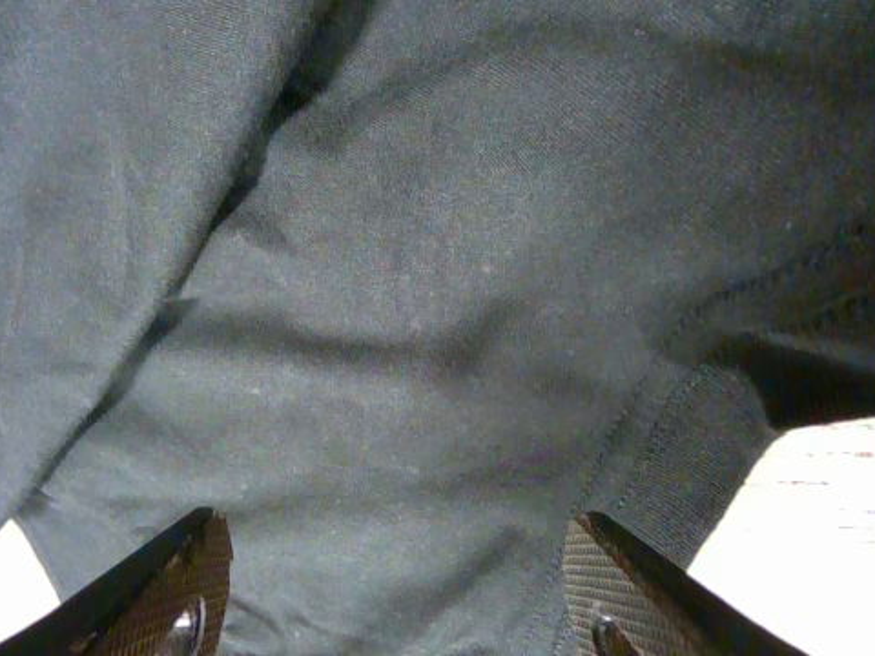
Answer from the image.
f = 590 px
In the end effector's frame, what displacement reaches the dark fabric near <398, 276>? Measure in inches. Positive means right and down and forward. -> [0.0, -0.8, 2.8]
